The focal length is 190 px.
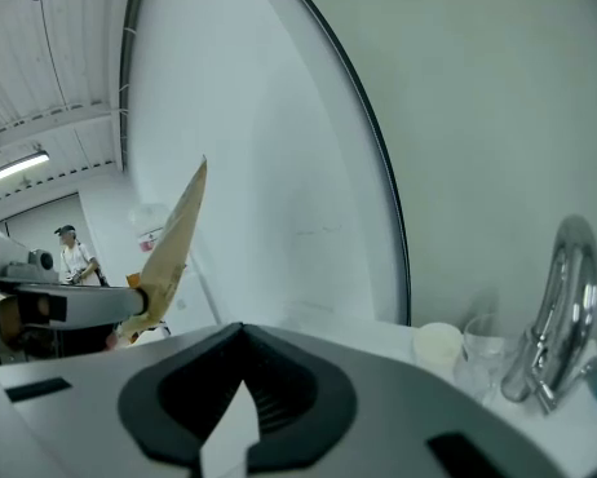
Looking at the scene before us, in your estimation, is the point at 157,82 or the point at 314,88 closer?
the point at 314,88

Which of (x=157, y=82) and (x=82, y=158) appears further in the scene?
(x=82, y=158)

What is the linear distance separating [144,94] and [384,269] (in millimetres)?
1649

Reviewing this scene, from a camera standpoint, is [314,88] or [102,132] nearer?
[314,88]

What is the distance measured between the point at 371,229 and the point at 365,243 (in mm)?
37

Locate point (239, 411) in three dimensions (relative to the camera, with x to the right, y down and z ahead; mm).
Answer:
(-86, 305, 270)

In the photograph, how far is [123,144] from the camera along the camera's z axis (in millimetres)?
1958

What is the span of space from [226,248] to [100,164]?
12.505 feet

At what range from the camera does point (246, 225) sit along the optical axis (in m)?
0.56

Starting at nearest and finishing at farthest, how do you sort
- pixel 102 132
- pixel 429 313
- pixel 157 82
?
pixel 429 313, pixel 157 82, pixel 102 132

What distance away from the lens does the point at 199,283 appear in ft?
3.36

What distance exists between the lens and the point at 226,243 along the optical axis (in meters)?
0.69

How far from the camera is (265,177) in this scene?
1.436ft

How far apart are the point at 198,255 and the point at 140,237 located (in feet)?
1.13

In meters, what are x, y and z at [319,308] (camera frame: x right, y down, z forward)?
(0.055, 0.167, 0.469)

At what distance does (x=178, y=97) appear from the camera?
0.57m

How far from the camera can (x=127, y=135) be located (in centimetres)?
175.9

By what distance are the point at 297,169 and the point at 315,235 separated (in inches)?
5.38

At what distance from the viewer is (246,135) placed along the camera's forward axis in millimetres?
425

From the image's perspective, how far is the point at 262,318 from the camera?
2.279 feet

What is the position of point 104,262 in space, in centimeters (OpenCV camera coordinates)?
(-331.2, 46.7, 234.4)

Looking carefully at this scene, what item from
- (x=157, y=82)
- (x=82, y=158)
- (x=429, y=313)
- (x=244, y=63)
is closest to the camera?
(x=244, y=63)

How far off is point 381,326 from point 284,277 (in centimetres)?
26.3
